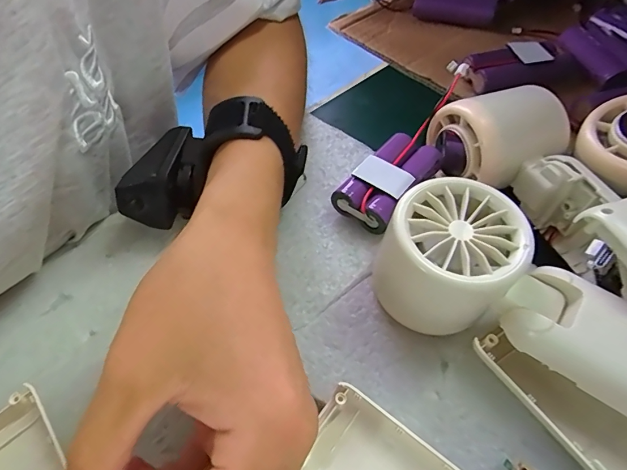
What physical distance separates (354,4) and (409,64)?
96 millimetres

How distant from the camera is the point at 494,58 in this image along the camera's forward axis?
0.31m

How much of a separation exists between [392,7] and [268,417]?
0.39 metres

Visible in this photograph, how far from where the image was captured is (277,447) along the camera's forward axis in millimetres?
113

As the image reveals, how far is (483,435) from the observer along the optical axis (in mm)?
177

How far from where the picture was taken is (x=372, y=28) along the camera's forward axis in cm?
37.2

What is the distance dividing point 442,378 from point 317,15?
0.33 metres

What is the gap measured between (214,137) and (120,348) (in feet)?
0.38

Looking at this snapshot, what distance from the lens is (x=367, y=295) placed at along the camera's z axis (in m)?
0.21

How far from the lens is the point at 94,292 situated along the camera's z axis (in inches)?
8.20

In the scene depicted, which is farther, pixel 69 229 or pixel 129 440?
pixel 69 229

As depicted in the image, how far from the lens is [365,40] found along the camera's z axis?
0.36 metres

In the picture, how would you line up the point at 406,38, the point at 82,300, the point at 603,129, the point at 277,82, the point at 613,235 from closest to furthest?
the point at 613,235 < the point at 82,300 < the point at 603,129 < the point at 277,82 < the point at 406,38

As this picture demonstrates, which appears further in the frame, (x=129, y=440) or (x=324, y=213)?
(x=324, y=213)

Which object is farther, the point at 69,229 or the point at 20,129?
the point at 69,229

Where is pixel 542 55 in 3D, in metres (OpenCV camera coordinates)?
(0.161, -0.127, 0.304)

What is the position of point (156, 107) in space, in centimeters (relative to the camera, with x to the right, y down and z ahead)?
(-9.7, -7.8, 23.9)

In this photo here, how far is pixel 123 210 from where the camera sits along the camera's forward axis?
20.4 centimetres

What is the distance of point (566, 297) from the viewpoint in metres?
0.18

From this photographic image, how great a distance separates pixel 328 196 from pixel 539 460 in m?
0.16

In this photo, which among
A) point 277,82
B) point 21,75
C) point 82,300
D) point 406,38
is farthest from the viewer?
point 406,38

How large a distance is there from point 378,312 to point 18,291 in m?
0.19

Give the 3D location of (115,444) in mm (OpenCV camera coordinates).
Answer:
(-59, 62, 115)
